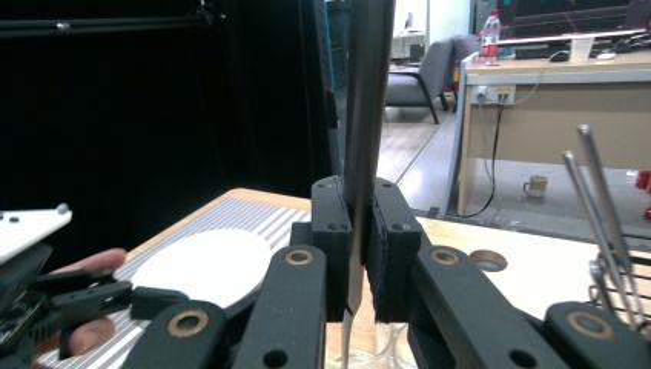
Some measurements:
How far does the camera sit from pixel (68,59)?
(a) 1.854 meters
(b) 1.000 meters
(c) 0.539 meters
b
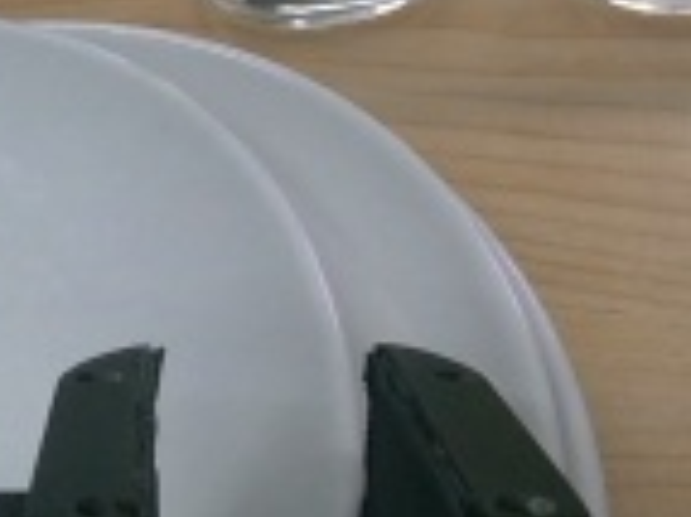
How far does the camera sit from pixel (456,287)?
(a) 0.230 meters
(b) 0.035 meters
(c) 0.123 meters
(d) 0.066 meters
c
